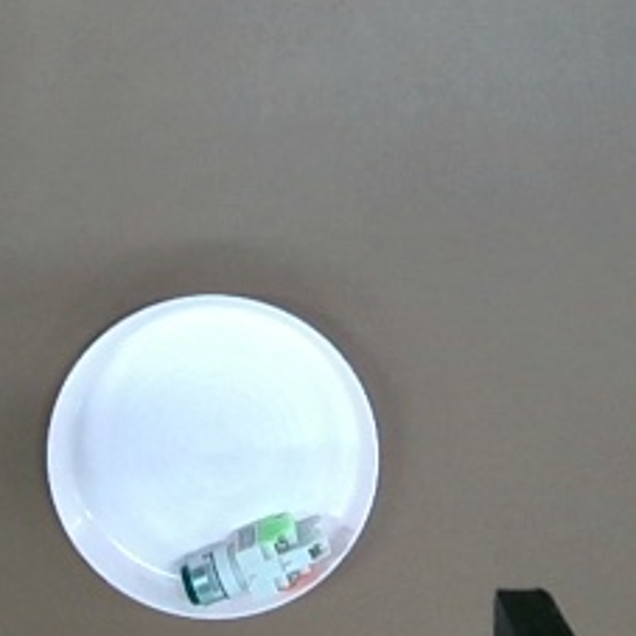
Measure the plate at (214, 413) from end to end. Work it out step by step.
Actual size ≈ 18.4 cm
Opposite edges: (49, 456), (376, 456)
Apparent size = 376 - 49 = 327 px
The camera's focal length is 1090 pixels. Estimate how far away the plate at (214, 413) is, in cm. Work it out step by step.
Distance = focal length · actual size / apparent size = 1090 · 18.4 / 327 = 61.3 cm
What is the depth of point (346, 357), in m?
0.615
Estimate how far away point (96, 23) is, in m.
0.601
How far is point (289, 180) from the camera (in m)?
0.607
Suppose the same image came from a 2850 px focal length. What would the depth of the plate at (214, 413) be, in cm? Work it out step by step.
Distance = focal length · actual size / apparent size = 2850 · 18.4 / 327 = 160.4 cm
